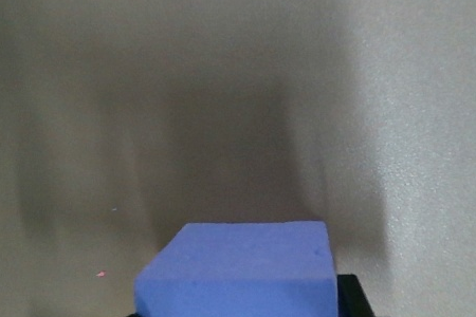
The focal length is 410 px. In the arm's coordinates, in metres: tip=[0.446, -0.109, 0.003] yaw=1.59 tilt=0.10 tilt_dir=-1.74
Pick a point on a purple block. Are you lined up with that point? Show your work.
Purple block: at (237, 298)
Spot straight below the gripper: (244, 293)
Offset right in the image ~ 0.004 m
Offset up in the image ~ 0.018 m
Image right, in the arm's axes = (cos(yaw), sin(yaw)) = (cos(1.59), sin(1.59)) = (-0.019, 1.000)
Image up, in the arm's axes = (-sin(yaw), cos(yaw)) = (-1.000, -0.019)
Move = offset right * image right + offset up * image up = 0.004 * (-0.019, 1.000) + 0.018 * (-1.000, -0.019) = (-0.018, 0.004) m
Goal = tip + move = (0.446, -0.109) + (-0.018, 0.004) = (0.428, -0.105) m
Length of the move = sqrt((-0.018)**2 + 0.004**2) = 0.018 m
Lined up (within 0.02 m)? 0.018 < 0.02, so yes
